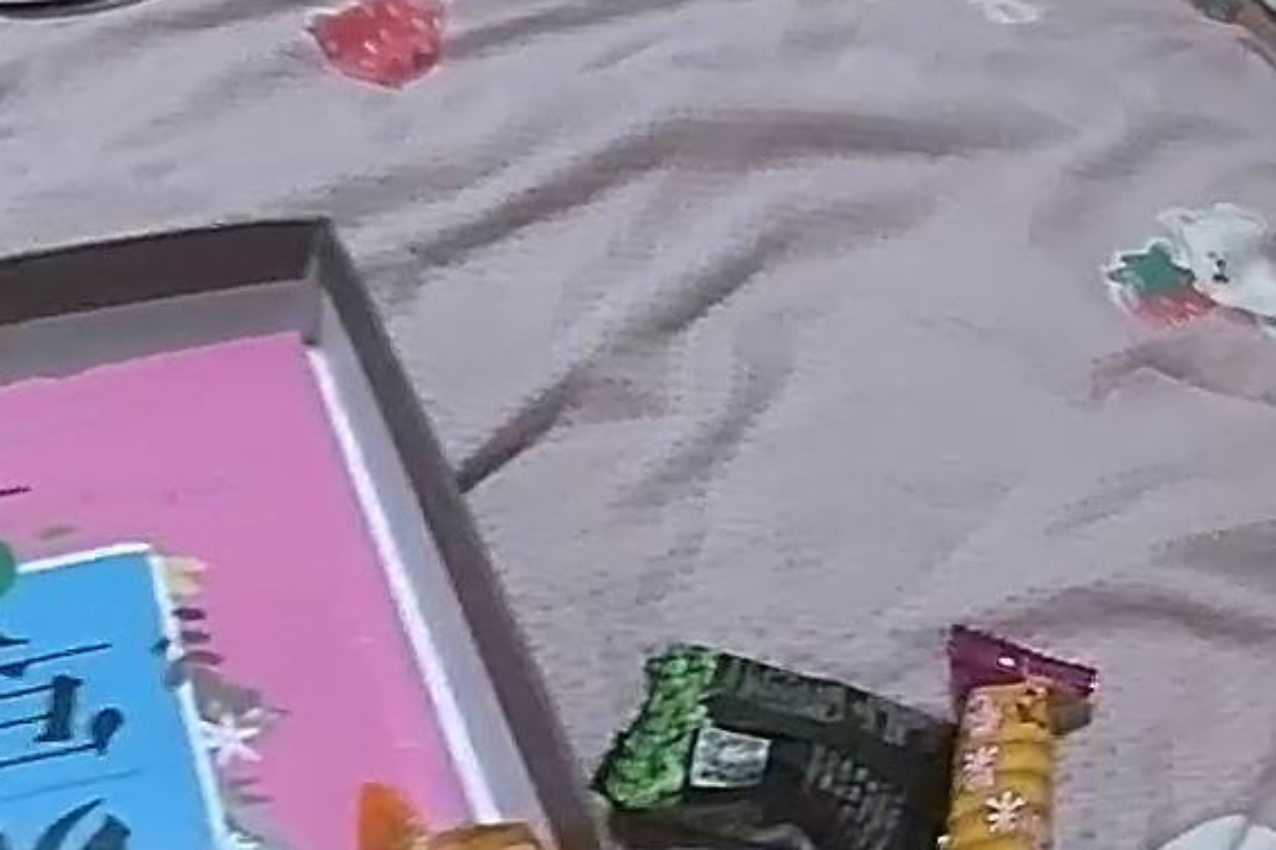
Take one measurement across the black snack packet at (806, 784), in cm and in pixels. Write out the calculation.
Physical size ≈ 6.7 cm
Edge pixels: (625, 727), (941, 827)
Size in pixels = sqrt((941 - 625)^2 + (827 - 727)^2) = 331 px
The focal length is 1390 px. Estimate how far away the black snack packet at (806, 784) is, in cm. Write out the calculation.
Distance = focal length * physical size / size in pixels = 1390 * 6.7 / 331 = 28.1 cm
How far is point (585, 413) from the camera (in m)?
0.341
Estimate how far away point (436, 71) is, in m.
0.444
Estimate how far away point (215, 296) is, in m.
0.338
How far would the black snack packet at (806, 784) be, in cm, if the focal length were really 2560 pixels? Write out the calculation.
Distance = focal length * physical size / size in pixels = 2560 * 6.7 / 331 = 51.8 cm
